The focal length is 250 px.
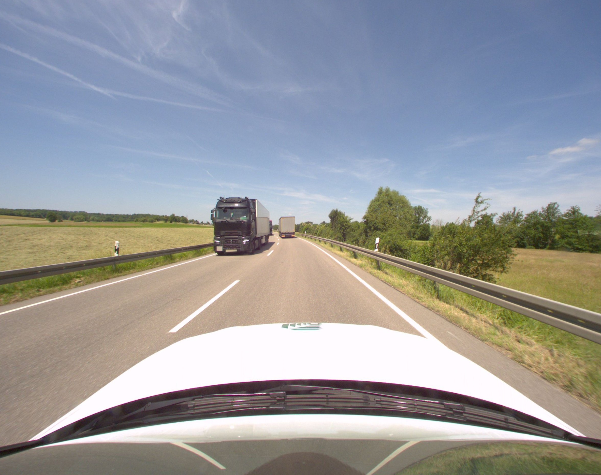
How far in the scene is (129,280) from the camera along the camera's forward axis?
26.5ft

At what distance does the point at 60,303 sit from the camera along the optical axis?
18.1 feet

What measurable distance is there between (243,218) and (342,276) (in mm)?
10592

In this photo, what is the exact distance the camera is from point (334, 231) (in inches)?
1582

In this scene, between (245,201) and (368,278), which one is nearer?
(368,278)

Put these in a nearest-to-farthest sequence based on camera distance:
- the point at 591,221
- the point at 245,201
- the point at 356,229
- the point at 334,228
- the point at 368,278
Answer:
1. the point at 368,278
2. the point at 245,201
3. the point at 356,229
4. the point at 334,228
5. the point at 591,221

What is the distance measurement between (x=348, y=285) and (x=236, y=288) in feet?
9.91

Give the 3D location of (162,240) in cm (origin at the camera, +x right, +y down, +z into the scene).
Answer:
(-3227, 66, 5734)

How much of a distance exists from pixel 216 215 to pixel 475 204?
49.4 ft

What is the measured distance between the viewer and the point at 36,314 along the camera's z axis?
4.84 meters

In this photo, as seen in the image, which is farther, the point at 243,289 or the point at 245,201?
the point at 245,201

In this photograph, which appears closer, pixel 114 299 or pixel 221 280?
pixel 114 299

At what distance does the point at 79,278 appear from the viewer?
7.95 m

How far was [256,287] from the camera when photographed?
6752mm

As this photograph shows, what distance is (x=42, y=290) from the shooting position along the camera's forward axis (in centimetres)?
650

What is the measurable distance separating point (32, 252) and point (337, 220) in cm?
3936

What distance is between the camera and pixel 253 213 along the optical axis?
18063 mm

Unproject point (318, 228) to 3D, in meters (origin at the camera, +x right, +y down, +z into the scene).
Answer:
(4.46, -2.30, 59.70)

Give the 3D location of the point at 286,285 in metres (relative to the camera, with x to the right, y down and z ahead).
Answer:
(-0.40, 1.33, 6.97)

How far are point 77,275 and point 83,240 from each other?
55.1 meters

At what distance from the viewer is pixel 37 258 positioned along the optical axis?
23062 mm

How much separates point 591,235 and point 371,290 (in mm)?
116170

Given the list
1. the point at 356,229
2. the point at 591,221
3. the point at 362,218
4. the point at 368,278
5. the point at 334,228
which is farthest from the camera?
the point at 591,221
